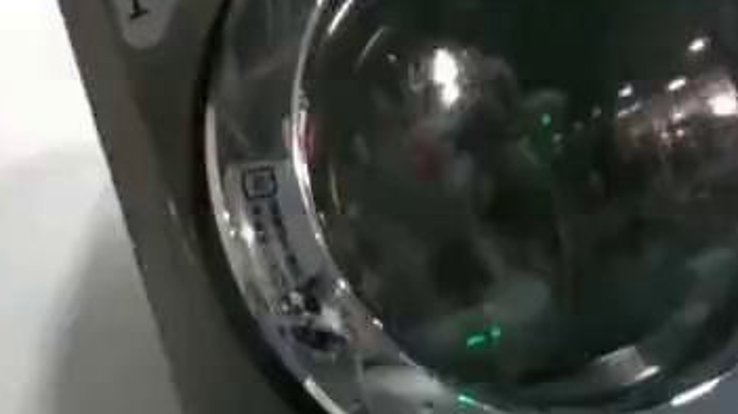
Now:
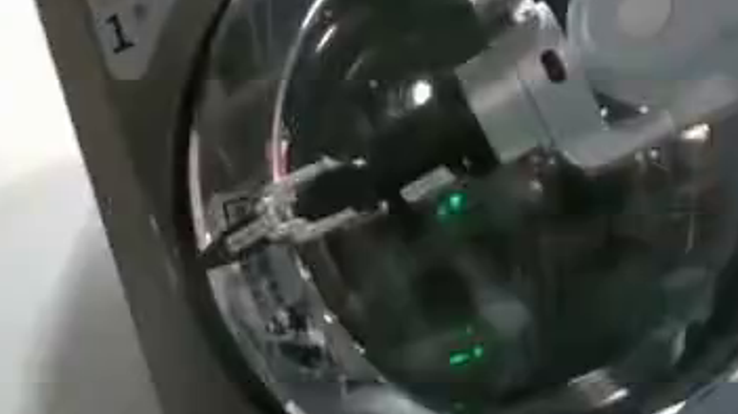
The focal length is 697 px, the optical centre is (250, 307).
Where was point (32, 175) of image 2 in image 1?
[45, 156]
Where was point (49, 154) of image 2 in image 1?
[63, 136]
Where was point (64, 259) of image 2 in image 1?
[73, 242]
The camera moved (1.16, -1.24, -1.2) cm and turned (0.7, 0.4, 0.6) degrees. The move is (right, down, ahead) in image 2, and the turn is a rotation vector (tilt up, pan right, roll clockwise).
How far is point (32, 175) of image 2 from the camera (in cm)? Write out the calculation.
In image 1: (45, 156)
Lens distortion: small
Corrected for the turn = (45, 156) rotated by (-0.7, -0.4, -0.6) degrees = (39, 167)
Parallax in y = 167 - 175 = -8 px, too small to triangulate
Estimated depth ~ 151.8 cm
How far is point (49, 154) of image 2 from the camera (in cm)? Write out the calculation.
In image 1: (63, 136)
Lens distortion: small
Corrected for the turn = (63, 136) rotated by (-0.7, -0.4, -0.6) degrees = (57, 147)
Parallax in x = 57 - 49 = 8 px, too small to triangulate
Estimated depth ~ 153.0 cm
